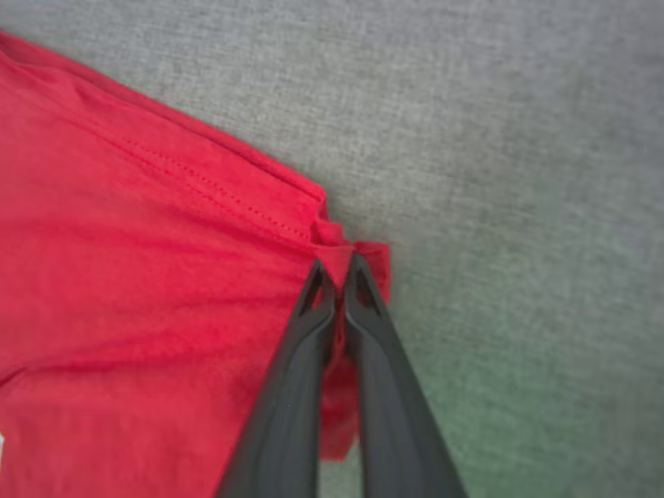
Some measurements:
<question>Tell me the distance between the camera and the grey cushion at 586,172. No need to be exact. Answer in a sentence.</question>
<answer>Along the camera's viewing axis, the grey cushion at 586,172 is 110 mm out.</answer>
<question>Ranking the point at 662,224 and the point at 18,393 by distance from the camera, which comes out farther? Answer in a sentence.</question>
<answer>Between the point at 662,224 and the point at 18,393, the greater distance from the camera belongs to the point at 18,393.</answer>
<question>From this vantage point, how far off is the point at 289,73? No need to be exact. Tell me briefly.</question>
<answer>The point at 289,73 sits 120 mm from the camera.</answer>
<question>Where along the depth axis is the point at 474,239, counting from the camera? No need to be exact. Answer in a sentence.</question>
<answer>The point at 474,239 appears at a camera distance of 113 mm.</answer>
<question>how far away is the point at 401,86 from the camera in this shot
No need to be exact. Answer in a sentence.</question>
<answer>Judging by eye, the point at 401,86 is 116 mm from the camera.</answer>
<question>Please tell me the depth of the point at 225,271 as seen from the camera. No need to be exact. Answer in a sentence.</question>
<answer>The range from the camera to the point at 225,271 is 119 mm.</answer>
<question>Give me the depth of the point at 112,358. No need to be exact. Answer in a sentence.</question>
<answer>The picture puts the point at 112,358 at a depth of 125 mm.</answer>
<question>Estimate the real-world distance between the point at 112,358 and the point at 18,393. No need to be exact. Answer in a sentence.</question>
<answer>Measured in 3D, the distance from the point at 112,358 to the point at 18,393 is 45 mm.</answer>
